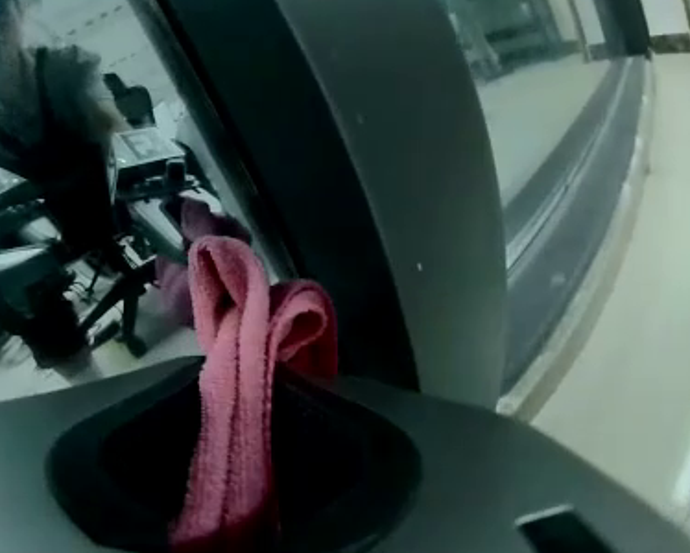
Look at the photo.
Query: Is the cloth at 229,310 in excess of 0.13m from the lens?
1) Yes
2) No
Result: 2) No
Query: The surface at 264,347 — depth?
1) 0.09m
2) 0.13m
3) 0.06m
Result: 1) 0.09m
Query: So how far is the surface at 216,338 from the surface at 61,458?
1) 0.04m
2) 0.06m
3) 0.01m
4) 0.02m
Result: 2) 0.06m
